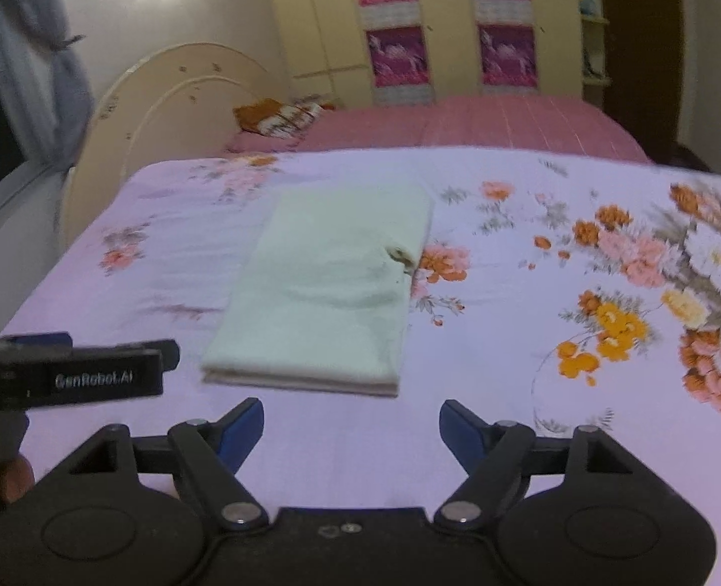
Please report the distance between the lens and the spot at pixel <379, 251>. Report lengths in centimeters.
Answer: 40.6
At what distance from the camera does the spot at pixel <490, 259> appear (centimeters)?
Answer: 38.3
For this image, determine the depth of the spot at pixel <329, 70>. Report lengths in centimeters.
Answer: 236.2
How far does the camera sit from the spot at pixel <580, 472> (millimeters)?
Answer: 61
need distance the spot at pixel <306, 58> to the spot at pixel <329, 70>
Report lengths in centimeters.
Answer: 19.8
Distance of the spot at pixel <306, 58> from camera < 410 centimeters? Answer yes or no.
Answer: yes
